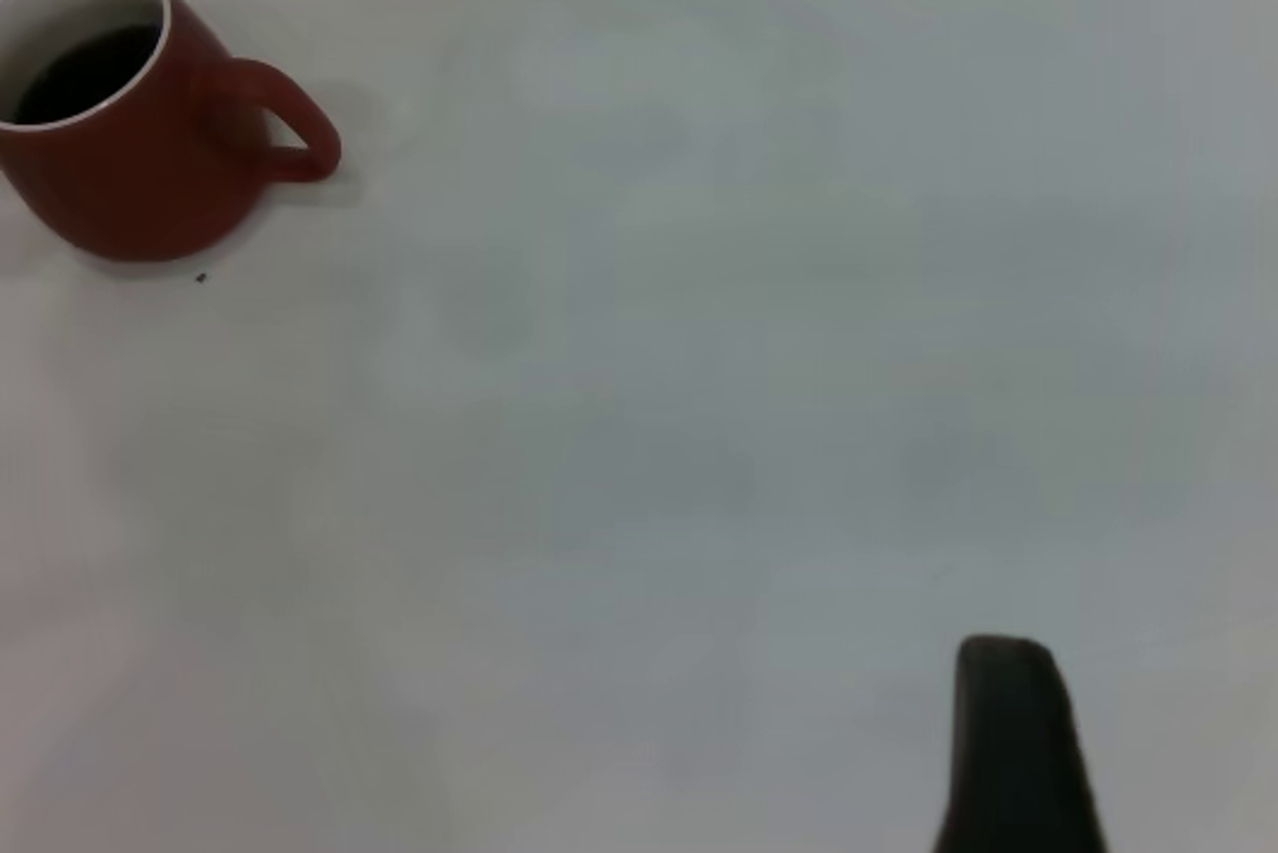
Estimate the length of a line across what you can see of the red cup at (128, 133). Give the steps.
True size ≈ 10.0 cm
Endpoints: (54, 232), (208, 30)
Size in pixels = √((208 - 54)² + (232 - 30)²) = 254 px
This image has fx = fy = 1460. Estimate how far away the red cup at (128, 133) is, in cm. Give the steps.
Depth = focal length × true size / size in pixels = 1460 × 10.0 / 254 = 57.5 cm
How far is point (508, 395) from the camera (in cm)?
54.9
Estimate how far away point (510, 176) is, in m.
0.601
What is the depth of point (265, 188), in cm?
60.1
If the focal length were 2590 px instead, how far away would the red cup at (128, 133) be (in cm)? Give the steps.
Depth = focal length × true size / size in pixels = 2590 × 10.0 / 254 = 102.0 cm
